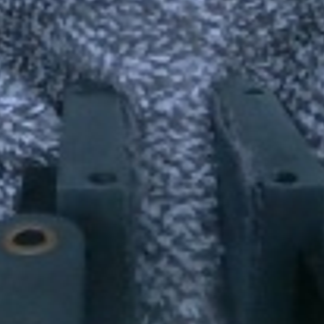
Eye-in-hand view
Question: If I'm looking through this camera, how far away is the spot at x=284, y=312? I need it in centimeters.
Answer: 8.1 cm

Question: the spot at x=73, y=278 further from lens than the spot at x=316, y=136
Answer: no

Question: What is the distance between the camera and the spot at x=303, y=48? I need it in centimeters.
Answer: 10.1 cm

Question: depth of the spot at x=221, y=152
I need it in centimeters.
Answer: 9.0 cm

